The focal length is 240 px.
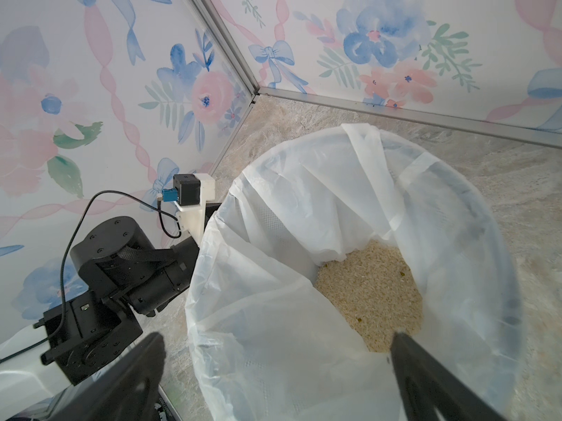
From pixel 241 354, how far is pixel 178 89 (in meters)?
0.599

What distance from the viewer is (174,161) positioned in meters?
0.651

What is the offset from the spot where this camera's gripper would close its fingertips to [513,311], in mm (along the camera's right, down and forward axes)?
(125, 0, 33)

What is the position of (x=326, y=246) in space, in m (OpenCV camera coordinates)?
(0.060, 0.044, 0.314)

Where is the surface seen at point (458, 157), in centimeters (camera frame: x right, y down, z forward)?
(31.8, -8.9, 42.1)

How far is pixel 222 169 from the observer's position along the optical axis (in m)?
0.661

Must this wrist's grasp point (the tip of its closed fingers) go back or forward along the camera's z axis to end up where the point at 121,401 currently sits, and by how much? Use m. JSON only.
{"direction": "back", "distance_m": 0.025}

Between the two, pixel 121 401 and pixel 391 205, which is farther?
pixel 391 205

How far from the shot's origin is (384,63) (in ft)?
1.478

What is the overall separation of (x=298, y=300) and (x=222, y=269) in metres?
0.114

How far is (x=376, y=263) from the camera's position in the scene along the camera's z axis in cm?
37.8

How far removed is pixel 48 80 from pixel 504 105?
783 millimetres

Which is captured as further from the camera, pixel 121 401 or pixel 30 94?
pixel 30 94

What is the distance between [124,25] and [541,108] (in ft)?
2.473

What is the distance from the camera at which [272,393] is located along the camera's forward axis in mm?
204

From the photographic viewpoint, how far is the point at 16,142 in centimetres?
40.7

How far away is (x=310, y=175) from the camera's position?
0.228m

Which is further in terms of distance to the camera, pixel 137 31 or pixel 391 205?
pixel 137 31

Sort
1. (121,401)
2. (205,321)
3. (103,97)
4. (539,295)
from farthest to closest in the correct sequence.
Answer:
(103,97) → (539,295) → (205,321) → (121,401)

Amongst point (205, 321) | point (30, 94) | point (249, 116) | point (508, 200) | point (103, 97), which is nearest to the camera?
point (205, 321)

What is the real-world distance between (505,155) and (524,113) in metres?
0.070

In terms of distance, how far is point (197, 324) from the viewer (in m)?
0.202

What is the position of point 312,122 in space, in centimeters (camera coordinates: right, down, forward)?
(7.9, -20.6, 59.4)

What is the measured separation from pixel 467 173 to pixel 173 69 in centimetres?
65.7

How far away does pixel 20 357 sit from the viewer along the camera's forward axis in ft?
0.745

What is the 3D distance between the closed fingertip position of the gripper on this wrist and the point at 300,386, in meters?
0.179

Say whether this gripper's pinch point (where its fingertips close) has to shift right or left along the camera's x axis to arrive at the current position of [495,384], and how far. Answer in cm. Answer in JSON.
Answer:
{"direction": "right", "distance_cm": 11.2}
